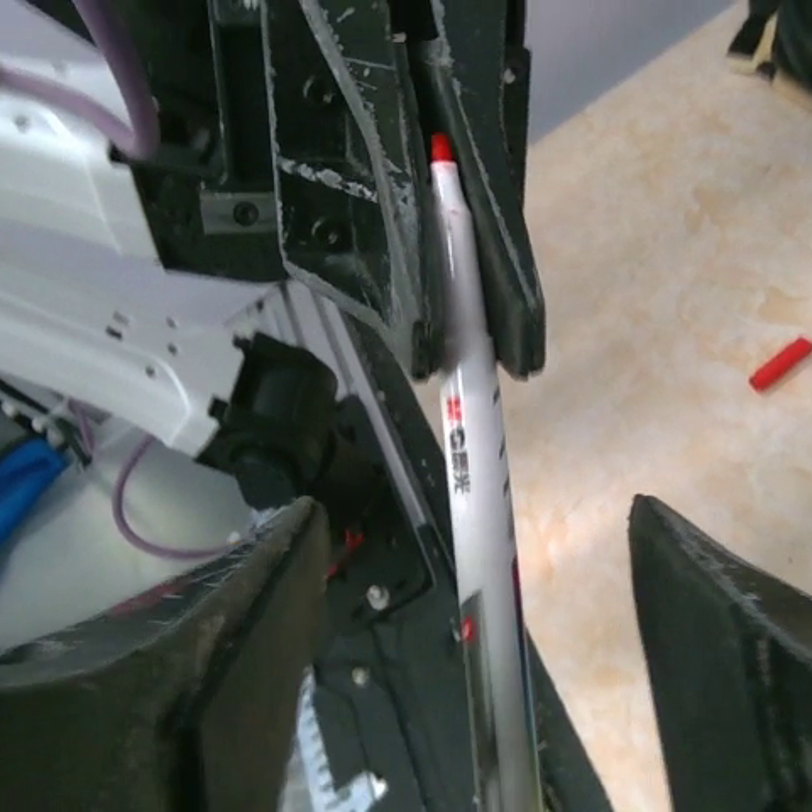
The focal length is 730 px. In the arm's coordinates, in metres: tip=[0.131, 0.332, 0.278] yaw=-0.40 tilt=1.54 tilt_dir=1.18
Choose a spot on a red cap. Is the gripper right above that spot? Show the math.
Red cap: at (442, 153)
Going straight down, the gripper lands at: (727, 779)
Gap right in the image ≈ 0.019 m (as if seen from straight overhead; perspective puts the point's pixel left of the landing spot)
Gap up in the image ≈ 0.034 m
Image right, in the arm's axes = (cos(yaw), sin(yaw)) = (cos(-0.40), sin(-0.40)) = (0.921, -0.389)
Image up, in the arm's axes = (-sin(yaw), cos(yaw)) = (0.389, 0.921)
Move = gap right × image right + gap up × image up = 0.019 × (0.921, -0.389) + 0.034 × (0.389, 0.921) = (0.031, 0.024) m
New position = tip + move = (0.131, 0.332) + (0.031, 0.024) = (0.162, 0.356) m
Length of the move = √(0.031² + 0.024²) = 0.039 m
Lined up (within 0.02 m)? 0.039 ≥ 0.02, so no
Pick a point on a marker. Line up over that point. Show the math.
Marker: at (476, 464)
Going straight down, the gripper lands at: (727, 779)
Gap right in the image ≈ 0.014 m (as if seen from straight overhead; perspective puts the point's pixel left of the landing spot)
Gap up in the image ≈ -0.013 m (as if seen from straight overhead; perspective puts the point's pixel above the landing spot)
Image right, in the arm's axes = (cos(yaw), sin(yaw)) = (cos(-0.40), sin(-0.40)) = (0.921, -0.389)
Image up, in the arm's axes = (-sin(yaw), cos(yaw)) = (0.389, 0.921)
Move = gap right × image right + gap up × image up = 0.014 × (0.921, -0.389) + (-0.013) × (0.389, 0.921) = (0.008, -0.017) m
New position = tip + move = (0.131, 0.332) + (0.008, -0.017) = (0.139, 0.315) m
Length of the move = √(0.008² + (-0.017)²) = 0.019 m
Lined up before moving (within 0.02 m)? 0.019 < 0.02, so yes
